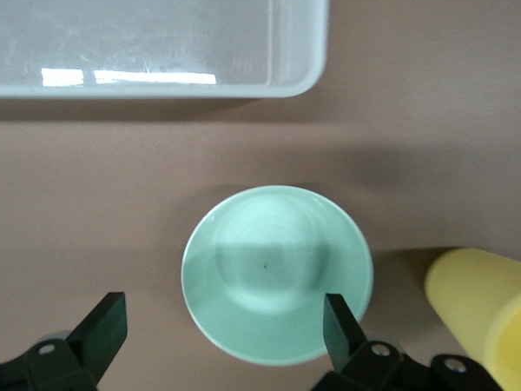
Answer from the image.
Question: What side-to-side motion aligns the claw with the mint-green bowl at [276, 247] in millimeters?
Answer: Right by 33 millimeters

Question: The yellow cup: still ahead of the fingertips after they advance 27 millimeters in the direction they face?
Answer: Yep

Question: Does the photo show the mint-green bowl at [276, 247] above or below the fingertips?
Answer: Above

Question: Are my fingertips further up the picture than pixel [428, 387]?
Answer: Yep

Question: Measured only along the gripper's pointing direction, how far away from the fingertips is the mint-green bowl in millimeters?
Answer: 87 millimeters

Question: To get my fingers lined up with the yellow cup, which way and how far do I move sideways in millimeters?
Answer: Right by 149 millimeters

